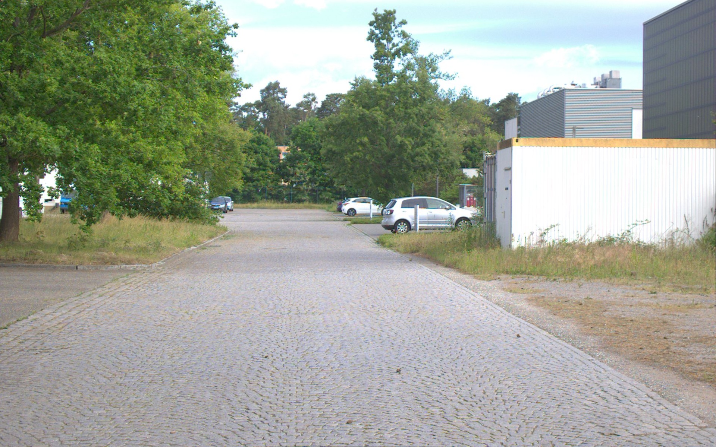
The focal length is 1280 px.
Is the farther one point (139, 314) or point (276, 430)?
point (139, 314)

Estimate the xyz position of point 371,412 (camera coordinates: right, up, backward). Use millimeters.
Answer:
(111, -1370, -9072)

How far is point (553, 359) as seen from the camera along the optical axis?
1205 centimetres

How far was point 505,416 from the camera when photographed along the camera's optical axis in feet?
29.4

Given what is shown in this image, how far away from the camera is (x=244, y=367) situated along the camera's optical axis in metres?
11.5

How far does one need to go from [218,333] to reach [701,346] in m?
5.20

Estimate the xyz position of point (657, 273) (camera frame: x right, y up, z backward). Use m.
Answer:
(5.64, -1.02, -23.90)

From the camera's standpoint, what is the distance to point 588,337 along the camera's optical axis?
14.0m

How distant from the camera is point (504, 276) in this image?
24476mm

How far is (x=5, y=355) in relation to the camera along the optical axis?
12.4 meters

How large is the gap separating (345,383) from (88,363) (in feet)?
9.02

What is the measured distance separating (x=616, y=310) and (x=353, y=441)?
10095 mm

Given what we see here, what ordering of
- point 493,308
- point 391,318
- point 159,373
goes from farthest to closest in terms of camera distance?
point 493,308
point 391,318
point 159,373

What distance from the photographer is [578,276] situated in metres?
23.8

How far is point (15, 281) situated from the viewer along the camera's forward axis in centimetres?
2256

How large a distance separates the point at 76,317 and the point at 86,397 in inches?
264

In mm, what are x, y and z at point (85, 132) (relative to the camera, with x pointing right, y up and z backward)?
(-5705, 1828, -27033)

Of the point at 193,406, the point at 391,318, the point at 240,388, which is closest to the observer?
the point at 193,406

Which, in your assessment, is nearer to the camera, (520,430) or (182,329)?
(520,430)

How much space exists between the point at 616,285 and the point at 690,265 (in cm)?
364

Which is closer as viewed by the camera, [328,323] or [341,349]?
[341,349]

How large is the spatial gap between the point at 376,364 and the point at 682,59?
51.9 metres

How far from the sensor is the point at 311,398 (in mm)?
9736
